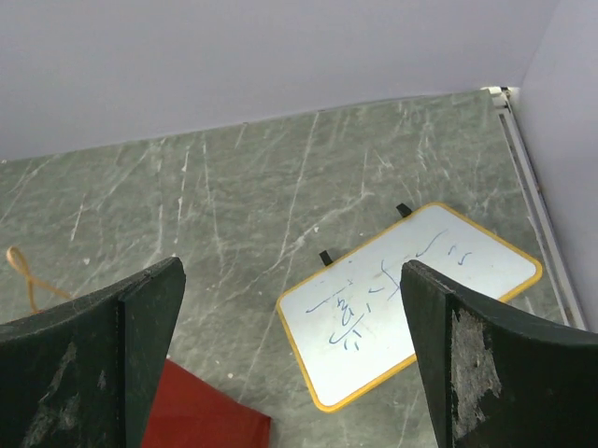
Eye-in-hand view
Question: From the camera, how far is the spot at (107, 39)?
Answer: approximately 23 inches

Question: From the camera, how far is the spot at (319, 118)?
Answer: approximately 29 inches

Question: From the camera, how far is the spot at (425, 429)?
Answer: approximately 19 inches

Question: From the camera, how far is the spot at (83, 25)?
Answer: approximately 22 inches

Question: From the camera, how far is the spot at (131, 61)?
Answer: approximately 24 inches

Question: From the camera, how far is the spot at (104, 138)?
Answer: approximately 31 inches

